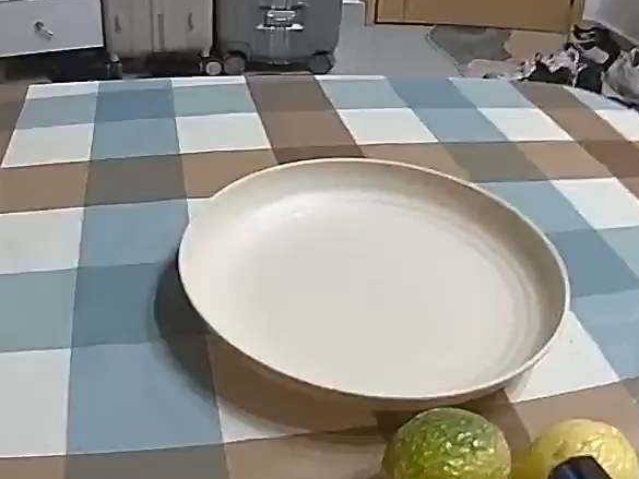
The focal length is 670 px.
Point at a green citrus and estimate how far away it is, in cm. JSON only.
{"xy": [445, 468], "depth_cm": 20.8}
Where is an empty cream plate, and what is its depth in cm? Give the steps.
Location: (374, 283)
Edge pixels: (185, 227), (554, 333)
Size in the image = sqrt((554 - 185)**2 + (333 - 227)**2) = 384 px
True size ~ 19.5 cm
Distance from the camera = focal length * true size / size in the image = 670 * 19.5 / 384 = 34.0 cm
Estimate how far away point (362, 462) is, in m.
0.262
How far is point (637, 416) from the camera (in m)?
0.279
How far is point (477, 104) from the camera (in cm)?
57.0
